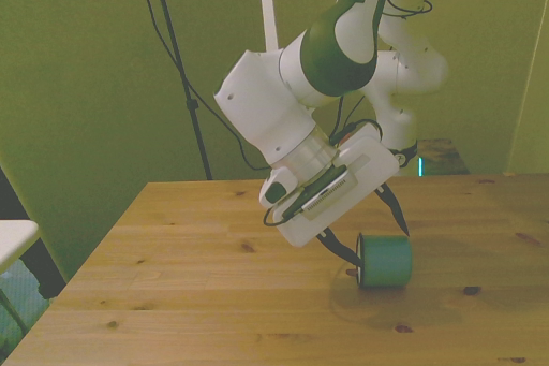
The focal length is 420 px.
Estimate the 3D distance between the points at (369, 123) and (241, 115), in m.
0.173
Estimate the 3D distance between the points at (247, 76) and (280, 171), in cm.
12.6
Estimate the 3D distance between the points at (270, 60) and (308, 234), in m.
0.248
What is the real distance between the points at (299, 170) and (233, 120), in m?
0.106
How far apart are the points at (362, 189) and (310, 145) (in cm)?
10.3
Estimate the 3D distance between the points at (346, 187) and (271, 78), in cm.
17.8
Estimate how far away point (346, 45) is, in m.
0.492
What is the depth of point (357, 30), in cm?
50.4
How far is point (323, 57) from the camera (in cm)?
49.4
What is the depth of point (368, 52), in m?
0.510
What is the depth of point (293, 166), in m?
0.555
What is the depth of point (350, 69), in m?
0.501
